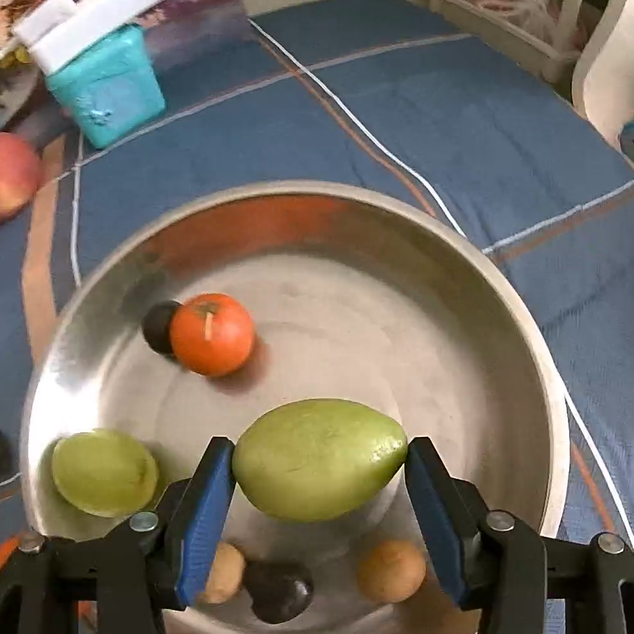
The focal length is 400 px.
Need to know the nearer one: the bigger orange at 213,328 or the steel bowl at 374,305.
The bigger orange
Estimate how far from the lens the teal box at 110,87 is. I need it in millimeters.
219 mm
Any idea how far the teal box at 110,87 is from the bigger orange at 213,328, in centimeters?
22.7 cm
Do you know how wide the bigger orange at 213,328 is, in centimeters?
3.6 cm
